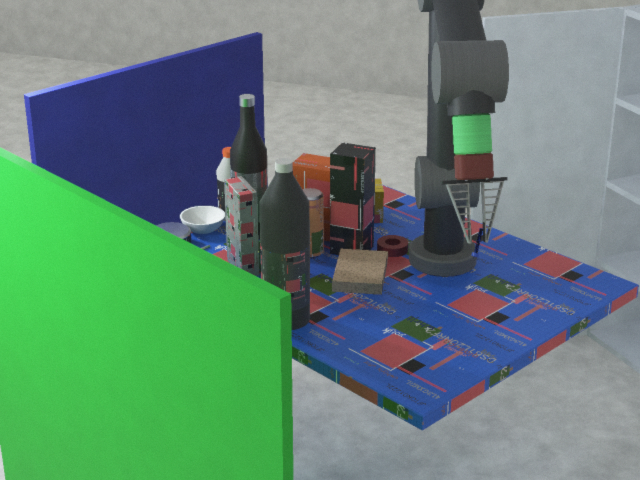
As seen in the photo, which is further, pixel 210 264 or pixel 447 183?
pixel 447 183

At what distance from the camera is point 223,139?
2.910 meters

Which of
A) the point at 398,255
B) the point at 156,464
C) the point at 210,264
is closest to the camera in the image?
the point at 210,264

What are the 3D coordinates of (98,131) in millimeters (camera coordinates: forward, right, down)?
(2635, -489, -240)

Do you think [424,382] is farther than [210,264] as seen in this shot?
Yes

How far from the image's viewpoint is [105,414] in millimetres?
2014

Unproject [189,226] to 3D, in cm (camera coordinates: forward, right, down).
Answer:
(247.4, -27.1, -2.8)

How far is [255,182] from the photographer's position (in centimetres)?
241.9

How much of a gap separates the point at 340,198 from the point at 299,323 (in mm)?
320

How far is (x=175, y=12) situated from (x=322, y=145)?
121.0 cm

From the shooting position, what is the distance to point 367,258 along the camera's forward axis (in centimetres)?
234.8

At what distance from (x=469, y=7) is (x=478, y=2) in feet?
0.377

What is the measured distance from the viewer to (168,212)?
285.9 cm

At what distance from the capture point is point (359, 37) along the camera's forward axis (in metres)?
5.345

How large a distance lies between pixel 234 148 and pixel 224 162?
113 mm

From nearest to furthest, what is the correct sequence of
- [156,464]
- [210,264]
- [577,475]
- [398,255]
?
[210,264] < [156,464] < [398,255] < [577,475]

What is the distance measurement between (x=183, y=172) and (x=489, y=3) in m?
2.615

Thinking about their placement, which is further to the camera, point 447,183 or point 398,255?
point 398,255

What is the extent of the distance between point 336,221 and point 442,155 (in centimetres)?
26.5

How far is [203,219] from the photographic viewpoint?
254.4cm

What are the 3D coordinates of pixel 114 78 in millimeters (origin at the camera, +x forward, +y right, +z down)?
(2620, -451, -355)

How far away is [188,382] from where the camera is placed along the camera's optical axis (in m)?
1.785

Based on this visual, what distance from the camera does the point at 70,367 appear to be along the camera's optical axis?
205.3 cm
